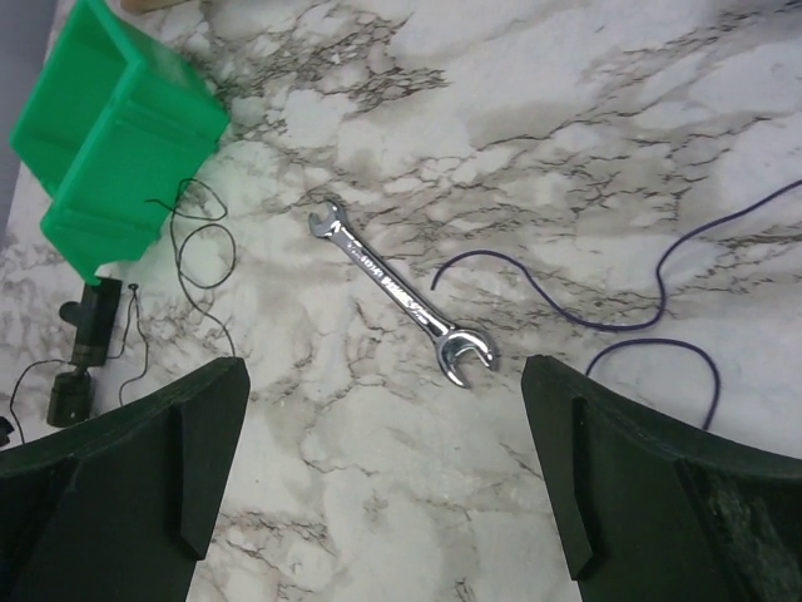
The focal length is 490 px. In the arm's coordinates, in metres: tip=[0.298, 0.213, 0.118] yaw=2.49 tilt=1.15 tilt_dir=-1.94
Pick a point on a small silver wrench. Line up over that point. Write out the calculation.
Small silver wrench: at (453, 339)
Spot straight below the gripper: (504, 379)
Offset right in the picture ≈ -0.024 m
Offset up in the picture ≈ 0.021 m
Picture right, in the arm's axes = (cos(yaw), sin(yaw)) = (cos(2.49), sin(2.49)) = (-0.795, 0.606)
Picture up, in the arm's axes = (-sin(yaw), cos(yaw)) = (-0.606, -0.795)
Move = offset right × picture right + offset up × picture up = -0.024 × (-0.795, 0.606) + 0.021 × (-0.606, -0.795) = (0.006, -0.031) m
Target = tip + move = (0.298, 0.213) + (0.006, -0.031) = (0.304, 0.182) m
Distance to move = √(0.006² + (-0.031)²) = 0.032 m
Lined up before the move (within 0.02 m)? 0.032 ≥ 0.02, so no
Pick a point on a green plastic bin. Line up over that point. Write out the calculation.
Green plastic bin: at (120, 122)
Spot straight below the gripper: (504, 379)
Offset right in the picture ≈ -0.215 m
Offset up in the picture ≈ 0.166 m
Picture right, in the arm's axes = (cos(yaw), sin(yaw)) = (cos(2.49), sin(2.49)) = (-0.795, 0.606)
Picture up, in the arm's axes = (-sin(yaw), cos(yaw)) = (-0.606, -0.795)
Move = offset right × picture right + offset up × picture up = -0.215 × (-0.795, 0.606) + 0.166 × (-0.606, -0.795) = (0.070, -0.262) m
Target = tip + move = (0.298, 0.213) + (0.070, -0.262) = (0.368, -0.049) m
Distance to move = √(0.070² + (-0.262)²) = 0.271 m
Lined up before the move (within 0.02 m)? 0.271 ≥ 0.02, so no
